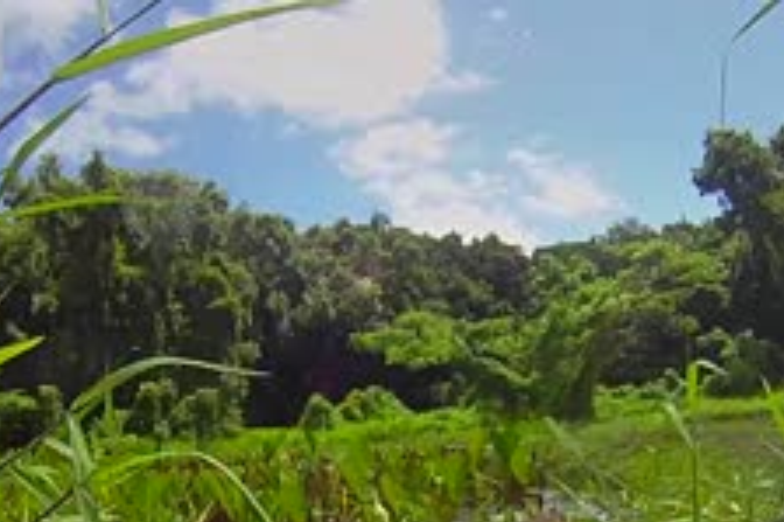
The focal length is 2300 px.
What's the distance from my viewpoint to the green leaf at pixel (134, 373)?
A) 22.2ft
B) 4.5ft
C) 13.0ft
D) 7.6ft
B
